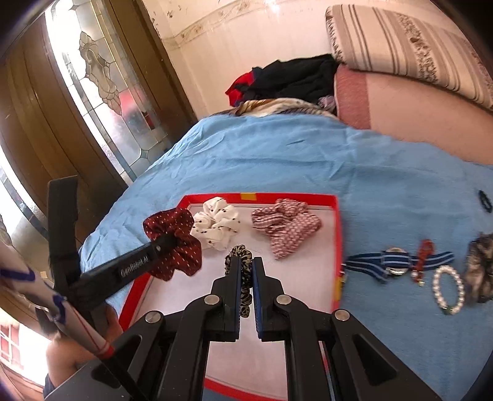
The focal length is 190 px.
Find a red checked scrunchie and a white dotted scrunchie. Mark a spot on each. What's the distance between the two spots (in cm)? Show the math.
Red checked scrunchie: at (286, 226), depth ≈ 22.5 cm
White dotted scrunchie: at (215, 226), depth ≈ 26.0 cm
Offset in the image plane ≈ 9.1 cm
Depth offset = 26.0 - 22.5 = 3.5 cm
Straight-line distance = sqrt(offset in the image plane^2 + depth offset^2) = sqrt(9.1^2 + 3.5^2) = 9.7 cm
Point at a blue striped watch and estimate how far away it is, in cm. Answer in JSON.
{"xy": [395, 262], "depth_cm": 17.1}
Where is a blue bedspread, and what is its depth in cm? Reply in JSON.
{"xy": [308, 160], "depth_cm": 35.9}
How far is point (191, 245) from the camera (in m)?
0.214
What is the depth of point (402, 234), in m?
0.194
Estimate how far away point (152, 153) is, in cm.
92.2
